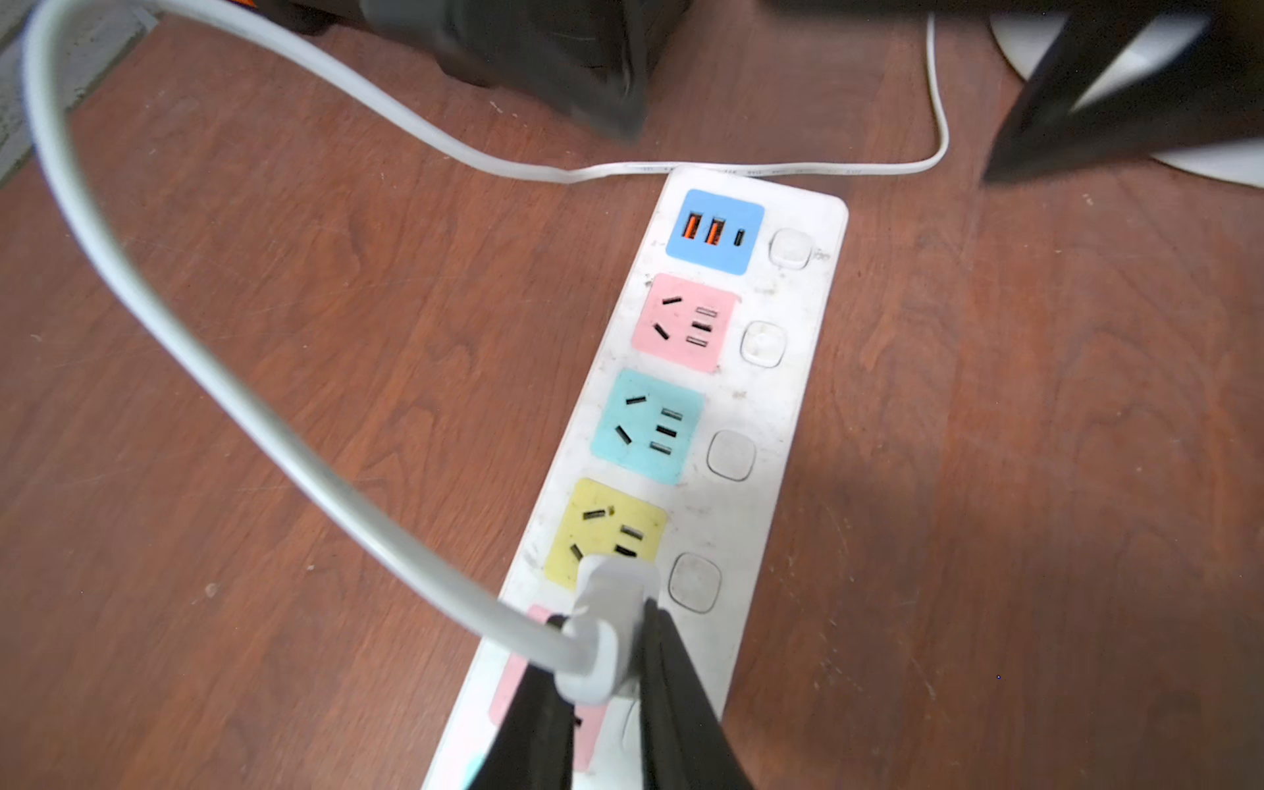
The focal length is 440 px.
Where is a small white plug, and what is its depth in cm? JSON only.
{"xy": [603, 629], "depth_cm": 7.5}
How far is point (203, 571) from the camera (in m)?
0.192
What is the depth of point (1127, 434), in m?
0.168
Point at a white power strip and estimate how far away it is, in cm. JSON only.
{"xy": [691, 399], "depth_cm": 19.1}
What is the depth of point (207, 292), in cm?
24.5
